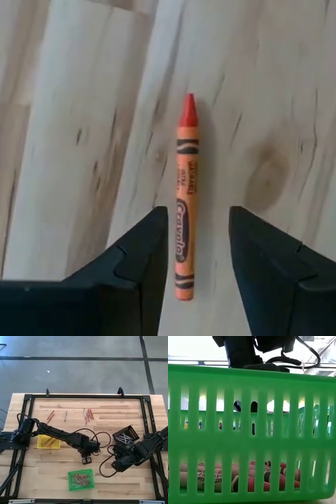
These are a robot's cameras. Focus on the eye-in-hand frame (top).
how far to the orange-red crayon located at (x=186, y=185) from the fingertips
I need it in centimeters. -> 2.5
